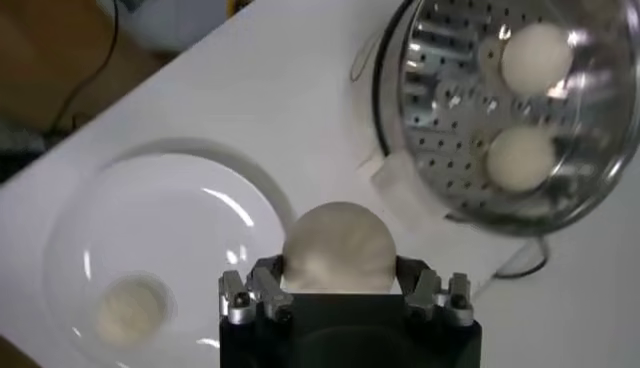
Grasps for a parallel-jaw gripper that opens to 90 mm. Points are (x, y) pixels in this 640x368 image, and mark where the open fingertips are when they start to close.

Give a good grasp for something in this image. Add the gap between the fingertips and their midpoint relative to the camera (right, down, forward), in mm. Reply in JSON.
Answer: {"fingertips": [[533, 98], [535, 19]], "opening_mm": 89, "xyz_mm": [246, -146, 378]}

